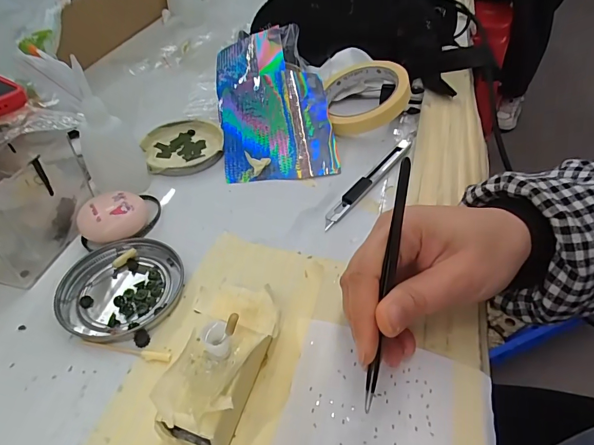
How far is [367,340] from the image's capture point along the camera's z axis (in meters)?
0.200

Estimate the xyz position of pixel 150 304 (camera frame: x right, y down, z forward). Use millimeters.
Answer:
(-96, 54, 260)

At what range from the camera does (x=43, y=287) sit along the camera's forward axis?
0.271 meters

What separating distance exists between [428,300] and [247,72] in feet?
1.002

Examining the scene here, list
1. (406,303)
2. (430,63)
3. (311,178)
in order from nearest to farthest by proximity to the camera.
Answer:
1. (406,303)
2. (311,178)
3. (430,63)

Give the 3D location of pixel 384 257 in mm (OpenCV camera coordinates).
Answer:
(46, 18, 208)

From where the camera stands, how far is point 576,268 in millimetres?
226

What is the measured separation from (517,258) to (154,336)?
8.54 inches

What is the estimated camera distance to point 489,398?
217 millimetres

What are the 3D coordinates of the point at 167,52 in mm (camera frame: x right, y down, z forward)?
(-184, -242, 564)

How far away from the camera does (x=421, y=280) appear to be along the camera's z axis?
0.208 metres

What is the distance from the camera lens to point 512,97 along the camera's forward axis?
179.3cm

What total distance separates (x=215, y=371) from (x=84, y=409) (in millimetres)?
83

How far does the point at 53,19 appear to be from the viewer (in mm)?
388

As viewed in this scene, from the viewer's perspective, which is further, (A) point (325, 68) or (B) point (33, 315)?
(A) point (325, 68)

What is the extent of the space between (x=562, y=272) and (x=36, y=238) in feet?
1.138

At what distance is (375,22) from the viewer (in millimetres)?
508

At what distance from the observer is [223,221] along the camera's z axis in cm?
31.8

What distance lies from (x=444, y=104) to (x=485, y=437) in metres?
0.341

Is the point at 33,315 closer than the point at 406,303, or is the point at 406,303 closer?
the point at 406,303

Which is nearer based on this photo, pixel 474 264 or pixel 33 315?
pixel 474 264

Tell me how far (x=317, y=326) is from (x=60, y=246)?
201mm

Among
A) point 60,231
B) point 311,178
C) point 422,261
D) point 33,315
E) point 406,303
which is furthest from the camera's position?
point 311,178
